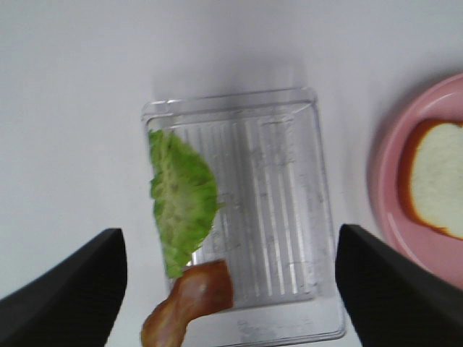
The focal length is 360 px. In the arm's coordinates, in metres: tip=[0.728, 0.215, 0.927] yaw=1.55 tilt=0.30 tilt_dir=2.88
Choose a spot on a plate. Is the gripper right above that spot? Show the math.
Plate: at (435, 251)
Going straight down, the gripper lands at: (209, 177)
Gap right in the image: about 0.203 m
Gap up in the image: about -0.064 m
Image right, in the arm's axes = (cos(yaw), sin(yaw)) = (cos(1.55), sin(1.55)) = (0.021, 1.000)
Image up, in the arm's axes = (-sin(yaw), cos(yaw)) = (-1.000, 0.021)
Move = gap right * image right + gap up * image up = 0.203 * (0.021, 1.000) + (-0.064) * (-1.000, 0.021) = (0.068, 0.202) m
Goal = tip + move = (0.728, 0.215) + (0.068, 0.202) = (0.796, 0.417) m
Distance to move = sqrt(0.068^2 + 0.202^2) = 0.213 m
Lined up (within 0.02 m)? 0.213 >= 0.02, so no
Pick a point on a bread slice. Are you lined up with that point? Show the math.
Bread slice: at (430, 182)
Going straight down, the gripper lands at: (209, 177)
Gap right in the image: about 0.183 m
Gap up in the image: about 0.001 m
Image right, in the arm's axes = (cos(yaw), sin(yaw)) = (cos(1.55), sin(1.55)) = (0.021, 1.000)
Image up, in the arm's axes = (-sin(yaw), cos(yaw)) = (-1.000, 0.021)
Move = gap right * image right + gap up * image up = 0.183 * (0.021, 1.000) + 0.001 * (-1.000, 0.021) = (0.003, 0.183) m
Goal = tip + move = (0.728, 0.215) + (0.003, 0.183) = (0.731, 0.398) m
Distance to move = sqrt(0.003^2 + 0.183^2) = 0.183 m
Lined up (within 0.02 m)? 0.183 >= 0.02, so no
